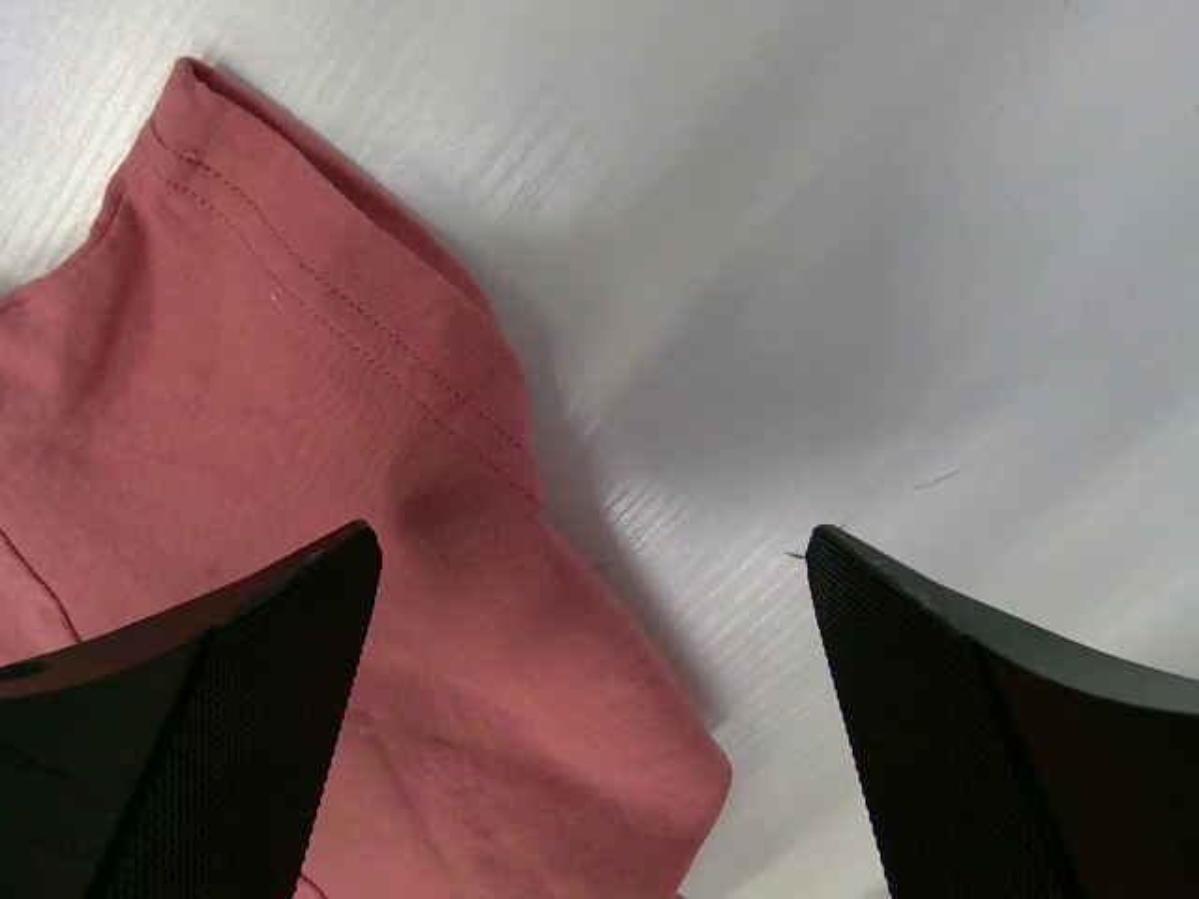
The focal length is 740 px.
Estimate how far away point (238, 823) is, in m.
0.093
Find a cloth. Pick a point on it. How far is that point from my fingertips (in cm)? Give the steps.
Where the fingertips would meet: at (588, 537), depth ≈ 14.9 cm
Cloth: at (259, 364), depth ≈ 15.5 cm
Ahead = object depth − fingertip depth = 15.5 − 14.9 = 0.6 cm
Right of the fingertips ≈ -7.0 cm
Down from the fingertips ≈ -3.6 cm
Straight-line distance = √(ahead² + right² + down²) = √(0.6² + (-7.0)² + (-3.6)²) = 7.9 cm
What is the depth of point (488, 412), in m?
0.151
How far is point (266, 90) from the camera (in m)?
0.141
